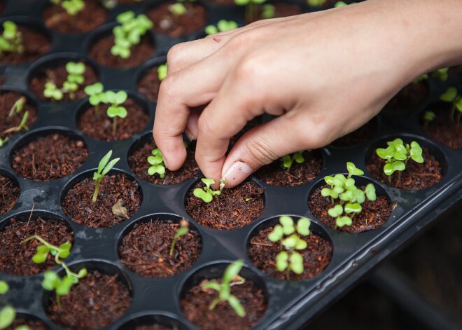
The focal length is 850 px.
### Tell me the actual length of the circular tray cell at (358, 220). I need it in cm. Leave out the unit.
4.6

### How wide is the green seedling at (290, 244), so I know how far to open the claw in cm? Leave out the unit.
1.9

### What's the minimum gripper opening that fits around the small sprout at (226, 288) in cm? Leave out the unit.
2.0

